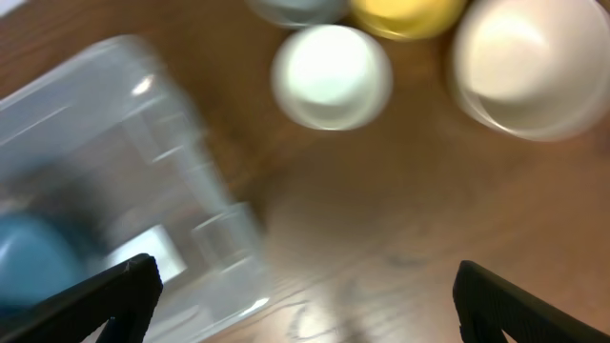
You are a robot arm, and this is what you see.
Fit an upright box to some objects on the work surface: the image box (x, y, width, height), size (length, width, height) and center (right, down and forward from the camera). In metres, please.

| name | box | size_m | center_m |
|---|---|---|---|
| white cup | [272, 25, 120, 105] | [0.148, 0.115, 0.032] | [0.033, -0.111, 0.379] |

